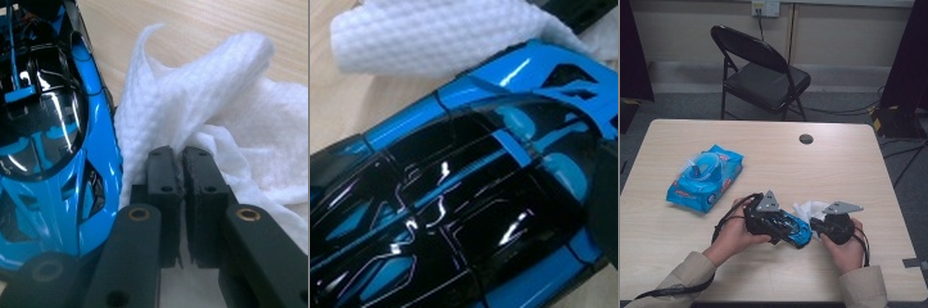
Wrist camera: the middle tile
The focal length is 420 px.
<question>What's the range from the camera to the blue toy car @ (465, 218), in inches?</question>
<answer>The blue toy car @ (465, 218) is at a depth of 4 in.</answer>
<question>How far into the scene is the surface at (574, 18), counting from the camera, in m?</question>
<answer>From the lens, the surface at (574, 18) is about 0.14 m away.</answer>
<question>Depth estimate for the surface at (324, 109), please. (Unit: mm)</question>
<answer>The surface at (324, 109) lies at roughly 145 mm from the camera.</answer>
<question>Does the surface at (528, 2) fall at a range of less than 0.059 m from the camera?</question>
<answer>No.</answer>
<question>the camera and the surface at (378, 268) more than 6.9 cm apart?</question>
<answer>Yes.</answer>
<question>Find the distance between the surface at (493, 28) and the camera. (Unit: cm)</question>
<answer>The surface at (493, 28) has a depth from the camera of 13 cm.</answer>
